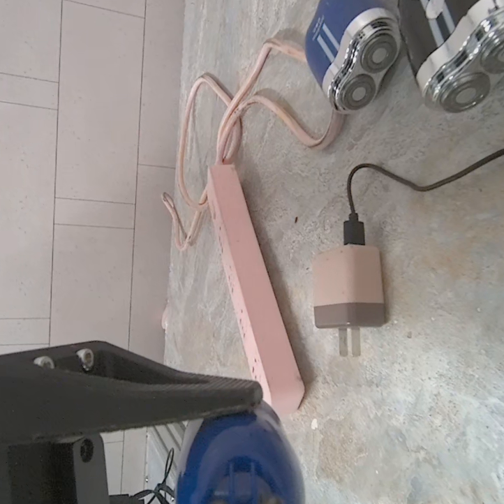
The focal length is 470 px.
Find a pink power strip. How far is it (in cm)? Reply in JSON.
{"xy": [265, 337], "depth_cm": 36.6}
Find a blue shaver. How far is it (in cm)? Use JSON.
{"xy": [354, 46], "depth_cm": 26.2}
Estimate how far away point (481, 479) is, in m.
0.22
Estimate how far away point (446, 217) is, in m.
0.24
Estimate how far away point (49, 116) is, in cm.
69.7
